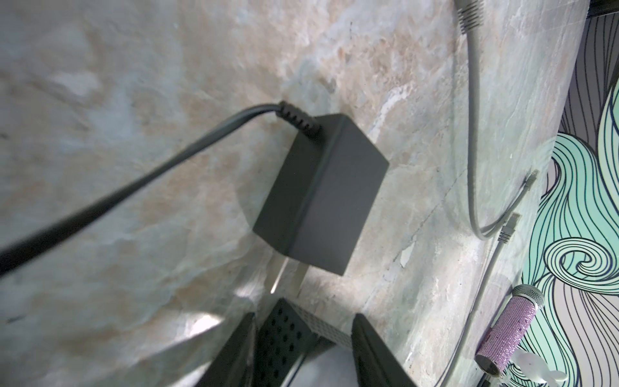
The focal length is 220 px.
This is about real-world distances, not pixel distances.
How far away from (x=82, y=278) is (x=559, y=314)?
886 mm

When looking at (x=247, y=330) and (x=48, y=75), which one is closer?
(x=48, y=75)

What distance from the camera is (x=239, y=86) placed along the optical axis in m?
0.07

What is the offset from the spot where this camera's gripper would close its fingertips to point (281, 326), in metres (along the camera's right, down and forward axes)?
(-0.009, 0.001, 0.001)

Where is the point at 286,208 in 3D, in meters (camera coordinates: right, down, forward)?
(-0.006, 0.003, 0.075)

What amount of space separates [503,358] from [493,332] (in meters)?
0.04

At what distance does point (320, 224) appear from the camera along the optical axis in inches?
2.97

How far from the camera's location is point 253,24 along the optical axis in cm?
7.4

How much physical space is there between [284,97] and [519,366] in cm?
61.3

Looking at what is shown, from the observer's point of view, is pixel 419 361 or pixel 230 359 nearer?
pixel 230 359

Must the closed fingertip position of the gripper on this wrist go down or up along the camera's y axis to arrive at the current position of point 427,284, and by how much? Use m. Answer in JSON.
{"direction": "down", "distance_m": 0.024}

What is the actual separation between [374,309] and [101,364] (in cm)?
14.6

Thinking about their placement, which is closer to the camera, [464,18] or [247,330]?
[247,330]

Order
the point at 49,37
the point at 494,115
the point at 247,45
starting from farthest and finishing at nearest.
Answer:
1. the point at 494,115
2. the point at 247,45
3. the point at 49,37

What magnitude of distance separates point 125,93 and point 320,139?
5.7 centimetres

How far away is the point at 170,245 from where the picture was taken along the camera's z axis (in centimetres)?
7.2

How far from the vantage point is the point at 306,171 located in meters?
0.07

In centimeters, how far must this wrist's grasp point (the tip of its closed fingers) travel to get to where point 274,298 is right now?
1.7

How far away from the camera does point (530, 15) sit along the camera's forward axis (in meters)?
0.23

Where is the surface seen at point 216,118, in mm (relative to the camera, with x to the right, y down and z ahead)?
(-30, -25, 73)

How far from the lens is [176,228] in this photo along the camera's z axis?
0.236 feet

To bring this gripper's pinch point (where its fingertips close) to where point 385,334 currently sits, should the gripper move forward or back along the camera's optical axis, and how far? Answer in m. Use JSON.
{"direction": "forward", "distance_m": 0.079}

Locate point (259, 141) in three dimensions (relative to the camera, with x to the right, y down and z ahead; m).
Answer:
(-0.017, -0.021, 0.083)

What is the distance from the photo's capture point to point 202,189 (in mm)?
75

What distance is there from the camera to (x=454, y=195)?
20.2 centimetres

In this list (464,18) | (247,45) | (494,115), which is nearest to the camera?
(247,45)

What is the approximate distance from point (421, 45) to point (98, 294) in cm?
18.5
